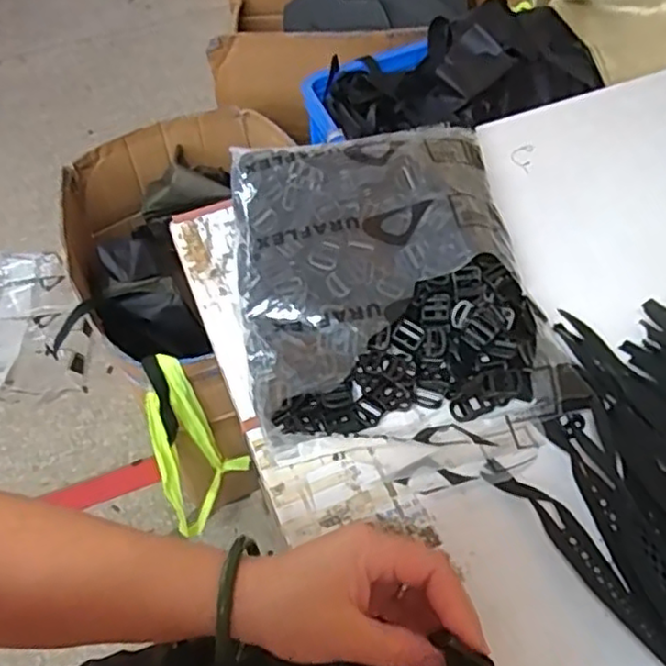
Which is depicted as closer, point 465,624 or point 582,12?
point 465,624

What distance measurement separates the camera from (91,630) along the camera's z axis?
1.221 feet

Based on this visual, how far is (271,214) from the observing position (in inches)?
24.96

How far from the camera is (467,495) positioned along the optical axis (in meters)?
0.519

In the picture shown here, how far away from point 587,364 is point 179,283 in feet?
2.316

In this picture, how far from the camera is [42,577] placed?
0.355m

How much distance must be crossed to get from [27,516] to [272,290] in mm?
295

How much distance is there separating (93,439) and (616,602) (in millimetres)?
1146

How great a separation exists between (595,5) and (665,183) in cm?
55.0

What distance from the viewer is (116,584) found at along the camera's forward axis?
1.178ft

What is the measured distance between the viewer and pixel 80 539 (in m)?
0.366

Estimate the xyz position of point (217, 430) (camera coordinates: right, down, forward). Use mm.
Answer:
(-182, 154, 1045)

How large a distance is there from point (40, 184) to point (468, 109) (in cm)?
119.7

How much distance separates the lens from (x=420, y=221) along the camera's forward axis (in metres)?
0.615

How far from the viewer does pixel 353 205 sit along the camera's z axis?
2.046 feet

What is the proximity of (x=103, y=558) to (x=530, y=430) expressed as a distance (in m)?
0.340

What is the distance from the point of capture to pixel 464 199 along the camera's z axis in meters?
0.619

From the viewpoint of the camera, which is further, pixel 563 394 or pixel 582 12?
pixel 582 12

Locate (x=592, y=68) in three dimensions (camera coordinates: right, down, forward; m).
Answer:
(0.443, -0.453, 1.134)

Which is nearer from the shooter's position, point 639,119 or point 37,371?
point 639,119

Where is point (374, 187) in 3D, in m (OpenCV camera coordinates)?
(0.040, -0.141, 0.643)

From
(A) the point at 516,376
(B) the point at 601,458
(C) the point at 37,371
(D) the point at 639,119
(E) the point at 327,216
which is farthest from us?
(C) the point at 37,371

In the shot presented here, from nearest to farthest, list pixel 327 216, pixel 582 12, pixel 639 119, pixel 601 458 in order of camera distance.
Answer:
pixel 601 458 < pixel 327 216 < pixel 639 119 < pixel 582 12
